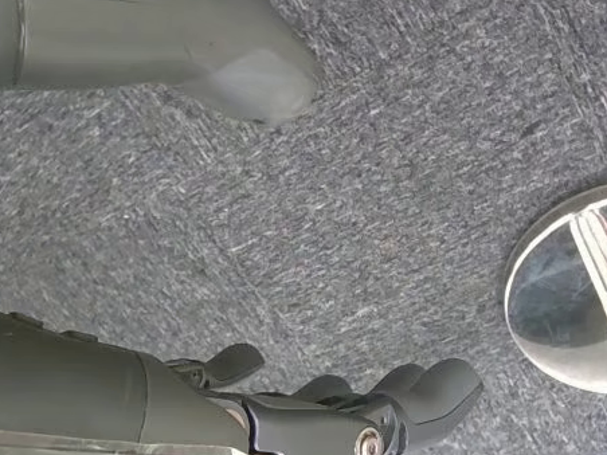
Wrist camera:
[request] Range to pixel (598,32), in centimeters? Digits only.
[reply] 58.3
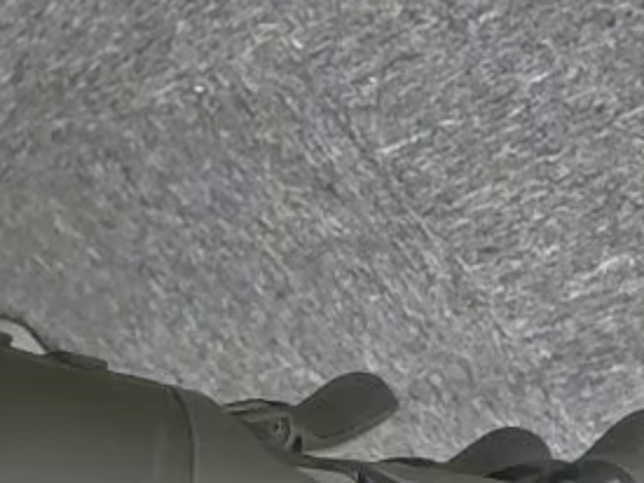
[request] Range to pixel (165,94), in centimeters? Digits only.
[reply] 82.3
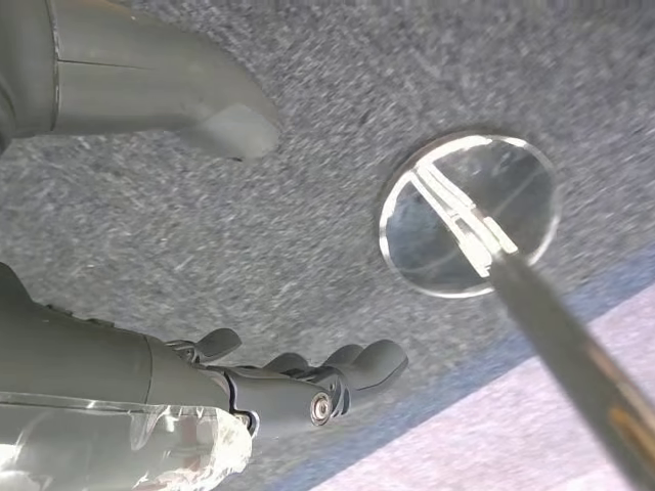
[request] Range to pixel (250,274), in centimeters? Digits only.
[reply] 78.7
